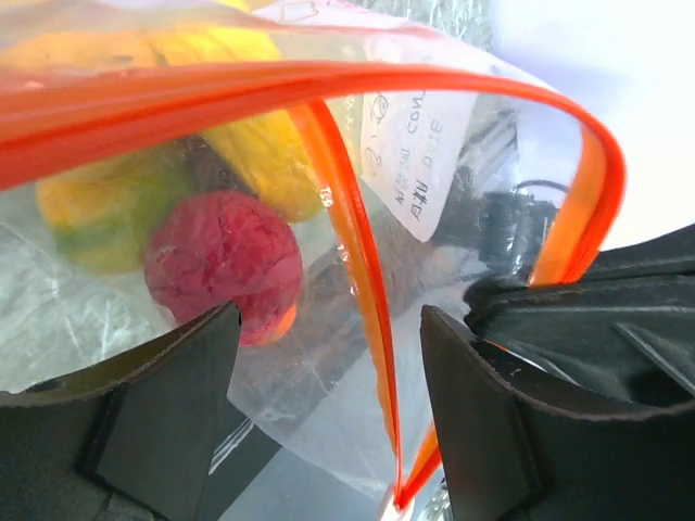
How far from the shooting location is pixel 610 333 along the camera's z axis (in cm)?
10.4

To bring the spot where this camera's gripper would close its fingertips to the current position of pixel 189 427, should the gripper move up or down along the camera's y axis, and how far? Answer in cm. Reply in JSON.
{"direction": "down", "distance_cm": 2.2}

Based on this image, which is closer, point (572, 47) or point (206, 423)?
point (206, 423)

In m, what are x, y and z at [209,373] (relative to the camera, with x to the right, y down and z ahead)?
(-0.037, 0.030, 0.116)

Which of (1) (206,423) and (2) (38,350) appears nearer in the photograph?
(1) (206,423)

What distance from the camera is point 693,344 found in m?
0.10

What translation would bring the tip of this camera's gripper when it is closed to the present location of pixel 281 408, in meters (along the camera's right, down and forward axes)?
(-0.053, 0.116, 0.241)

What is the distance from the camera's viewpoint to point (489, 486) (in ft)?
0.26

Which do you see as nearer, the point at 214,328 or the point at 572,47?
the point at 214,328

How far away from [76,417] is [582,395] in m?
0.08

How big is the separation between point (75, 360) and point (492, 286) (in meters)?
0.26

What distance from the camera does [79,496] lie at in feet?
0.22

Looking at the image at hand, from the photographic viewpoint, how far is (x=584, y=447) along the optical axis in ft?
0.16

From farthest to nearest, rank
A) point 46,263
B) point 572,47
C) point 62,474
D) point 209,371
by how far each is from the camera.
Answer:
1. point 572,47
2. point 46,263
3. point 209,371
4. point 62,474

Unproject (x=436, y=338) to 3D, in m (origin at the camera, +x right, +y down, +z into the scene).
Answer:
(0.027, 0.022, 0.127)

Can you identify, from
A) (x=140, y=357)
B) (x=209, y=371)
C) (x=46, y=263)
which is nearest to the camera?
(x=140, y=357)

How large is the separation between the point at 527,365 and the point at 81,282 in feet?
0.84

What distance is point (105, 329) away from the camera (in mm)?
268

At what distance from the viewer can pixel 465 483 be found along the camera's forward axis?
0.306 ft

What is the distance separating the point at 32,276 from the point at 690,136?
0.76m

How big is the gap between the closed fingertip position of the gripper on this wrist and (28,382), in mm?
205

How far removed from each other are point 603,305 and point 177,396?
0.10 metres

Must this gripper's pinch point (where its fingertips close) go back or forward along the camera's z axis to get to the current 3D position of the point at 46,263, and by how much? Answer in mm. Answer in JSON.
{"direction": "forward", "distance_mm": 88}

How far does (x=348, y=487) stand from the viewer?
504mm

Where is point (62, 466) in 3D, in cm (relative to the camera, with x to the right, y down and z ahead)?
(-4.0, 2.9, 6.0)

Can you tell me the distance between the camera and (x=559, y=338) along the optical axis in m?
0.11

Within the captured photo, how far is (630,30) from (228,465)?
0.70 metres
